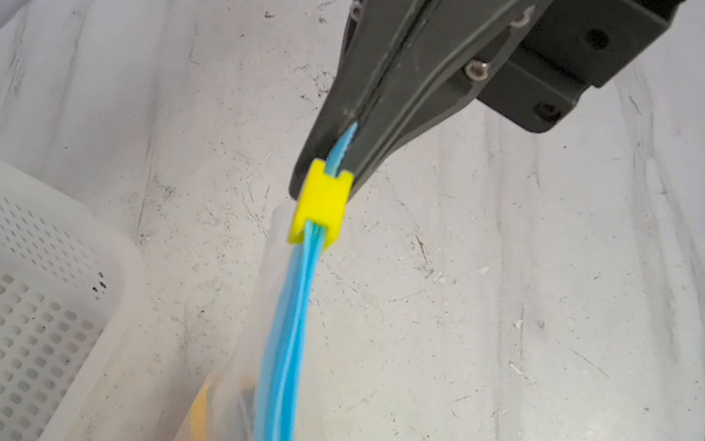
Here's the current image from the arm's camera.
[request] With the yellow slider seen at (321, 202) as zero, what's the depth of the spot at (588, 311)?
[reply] 344 millimeters
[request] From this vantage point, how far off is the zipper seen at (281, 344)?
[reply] 94 millimeters
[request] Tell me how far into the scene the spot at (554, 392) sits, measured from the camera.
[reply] 414 millimeters
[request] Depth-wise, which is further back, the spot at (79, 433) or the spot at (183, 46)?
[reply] The spot at (183, 46)
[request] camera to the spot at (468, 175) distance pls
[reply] 486 millimeters
